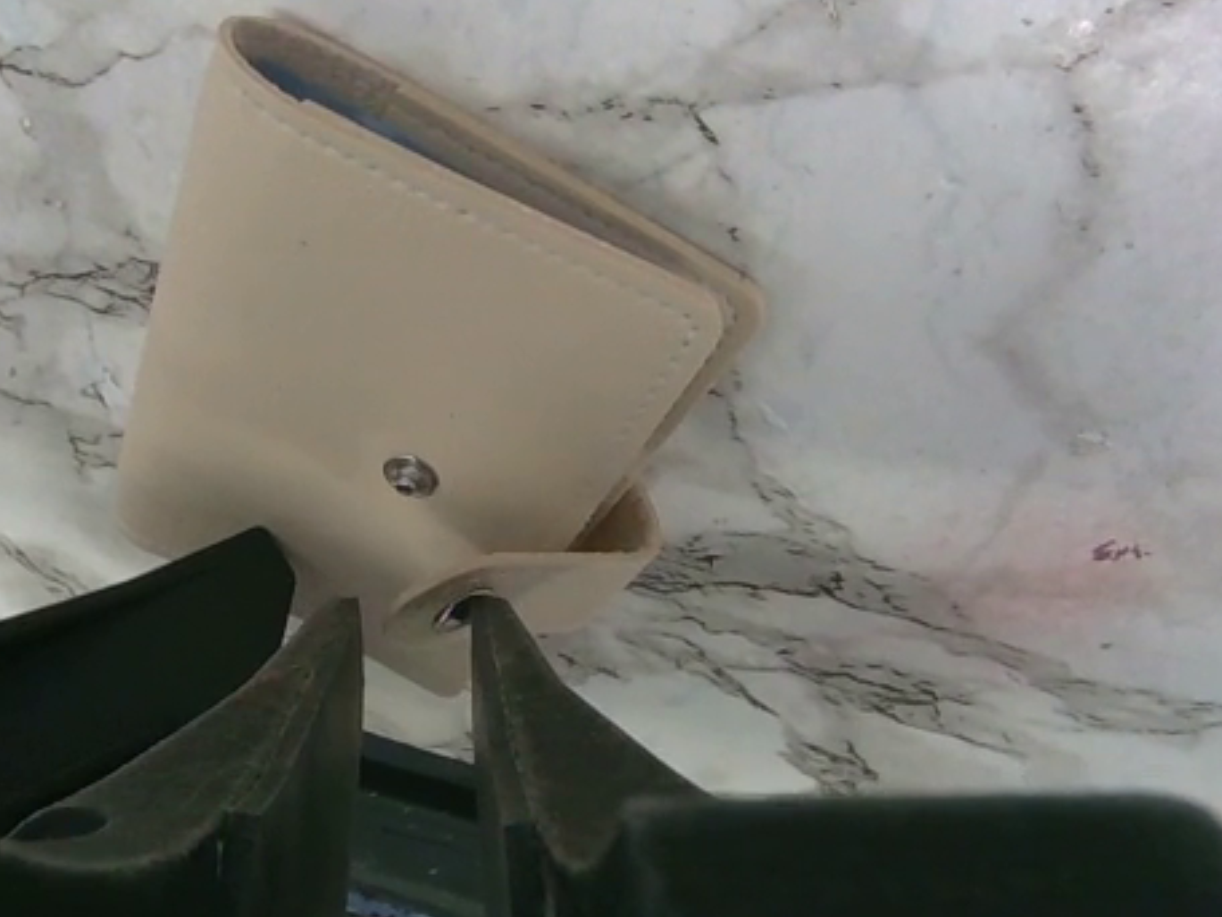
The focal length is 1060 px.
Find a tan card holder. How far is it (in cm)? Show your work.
Pixel: (424, 355)
Edge pixels: (164, 256), (644, 494)
Size in pixels = sqrt((644 - 164)^2 + (494 - 256)^2) = 536 px
True size: about 8.2 cm
Distance from the camera = focal length * true size / size in pixels = 1060 * 8.2 / 536 = 16.2 cm
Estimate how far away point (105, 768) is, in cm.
14.4
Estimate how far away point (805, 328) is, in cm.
14.6
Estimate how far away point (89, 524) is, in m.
0.224
